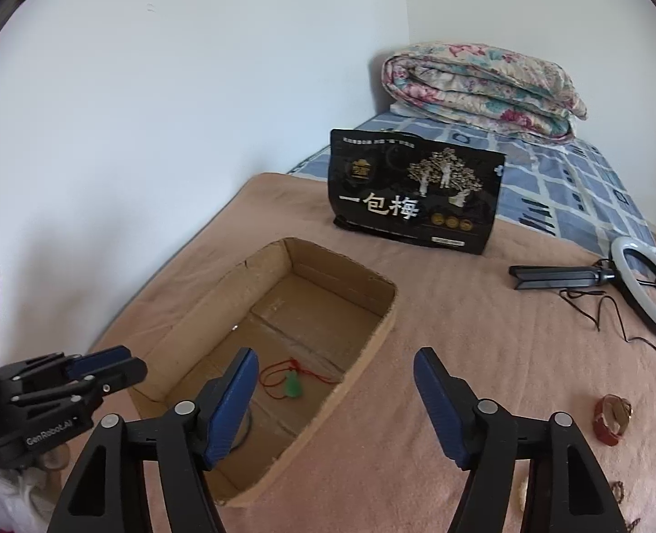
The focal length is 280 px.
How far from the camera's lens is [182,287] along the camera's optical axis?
1.258ft

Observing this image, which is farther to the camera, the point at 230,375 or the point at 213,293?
the point at 213,293

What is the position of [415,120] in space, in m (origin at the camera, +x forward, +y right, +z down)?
(0.862, 0.305, -0.521)

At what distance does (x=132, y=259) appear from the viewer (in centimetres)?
38.2

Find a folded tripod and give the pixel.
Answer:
(559, 277)

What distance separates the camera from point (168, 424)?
0.205 ft

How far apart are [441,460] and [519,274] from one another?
25.2 cm

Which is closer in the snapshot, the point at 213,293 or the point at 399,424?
the point at 399,424

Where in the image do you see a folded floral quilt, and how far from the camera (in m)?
(483, 91), 0.691 m

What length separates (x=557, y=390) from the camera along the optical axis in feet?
0.67

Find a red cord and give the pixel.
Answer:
(295, 365)

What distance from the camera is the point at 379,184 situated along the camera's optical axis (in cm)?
36.1

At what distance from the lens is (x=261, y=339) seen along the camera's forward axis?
1.000 feet

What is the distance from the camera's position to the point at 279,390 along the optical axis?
0.843 feet

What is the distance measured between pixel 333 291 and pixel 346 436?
16.9 cm

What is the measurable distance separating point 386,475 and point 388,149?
14.31 inches

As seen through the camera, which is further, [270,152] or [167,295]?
[270,152]

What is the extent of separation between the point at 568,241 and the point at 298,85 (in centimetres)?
67.9

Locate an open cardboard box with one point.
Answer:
[378,336]

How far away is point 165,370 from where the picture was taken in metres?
0.25

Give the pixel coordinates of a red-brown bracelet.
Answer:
[612,419]

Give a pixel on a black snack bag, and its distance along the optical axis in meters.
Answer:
(415, 195), 0.350 meters

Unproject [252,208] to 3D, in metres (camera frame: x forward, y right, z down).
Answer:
(0.507, -0.142, -0.109)
